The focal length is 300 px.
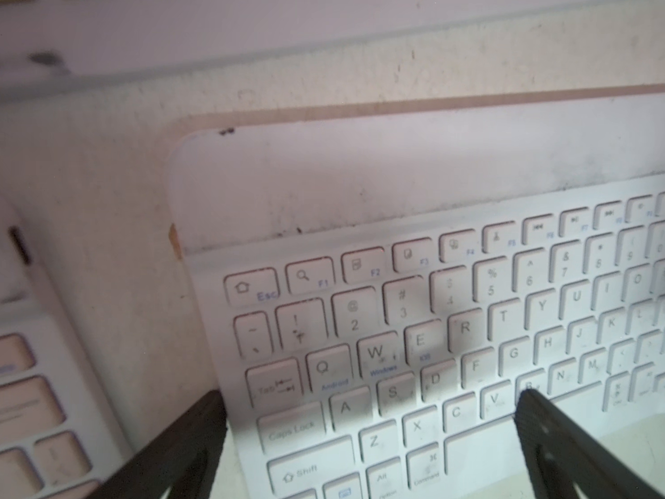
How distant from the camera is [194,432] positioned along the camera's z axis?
8.5cm

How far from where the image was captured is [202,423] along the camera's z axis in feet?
0.289

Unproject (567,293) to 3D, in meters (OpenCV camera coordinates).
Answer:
(0.092, 0.016, 0.107)

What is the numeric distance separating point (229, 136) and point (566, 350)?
14.4 centimetres

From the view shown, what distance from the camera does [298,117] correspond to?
84 millimetres

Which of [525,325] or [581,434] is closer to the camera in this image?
[581,434]

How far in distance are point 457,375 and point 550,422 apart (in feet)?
0.119

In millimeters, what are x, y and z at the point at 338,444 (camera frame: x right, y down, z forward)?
(3, 64, 107)

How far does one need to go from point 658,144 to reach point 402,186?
4.32 inches

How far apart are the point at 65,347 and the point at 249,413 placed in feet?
0.167

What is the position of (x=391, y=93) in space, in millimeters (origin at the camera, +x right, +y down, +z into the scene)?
(18, -43, 86)

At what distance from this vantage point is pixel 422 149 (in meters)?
0.088

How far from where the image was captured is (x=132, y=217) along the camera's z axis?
85 millimetres

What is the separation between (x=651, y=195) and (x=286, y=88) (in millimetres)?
143

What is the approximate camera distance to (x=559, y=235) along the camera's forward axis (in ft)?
0.332

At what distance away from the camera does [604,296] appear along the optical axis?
0.111 metres

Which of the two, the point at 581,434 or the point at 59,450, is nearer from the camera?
the point at 581,434

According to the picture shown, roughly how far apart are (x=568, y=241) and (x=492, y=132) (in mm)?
51

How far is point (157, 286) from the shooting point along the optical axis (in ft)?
0.295

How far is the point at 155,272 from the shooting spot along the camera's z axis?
89 mm

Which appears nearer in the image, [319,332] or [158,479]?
[158,479]
